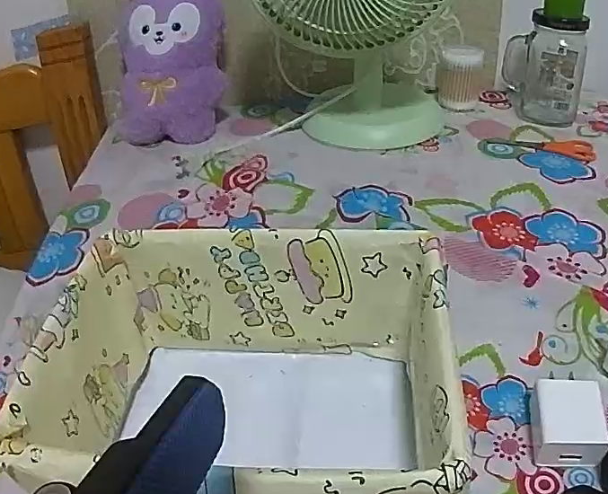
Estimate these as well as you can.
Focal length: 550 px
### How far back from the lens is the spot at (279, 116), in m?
0.689 meters.

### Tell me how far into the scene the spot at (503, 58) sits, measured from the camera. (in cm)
71.8 centimeters.

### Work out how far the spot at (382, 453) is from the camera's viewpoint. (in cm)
28.1 centimeters.

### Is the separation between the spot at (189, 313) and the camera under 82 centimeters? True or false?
True.

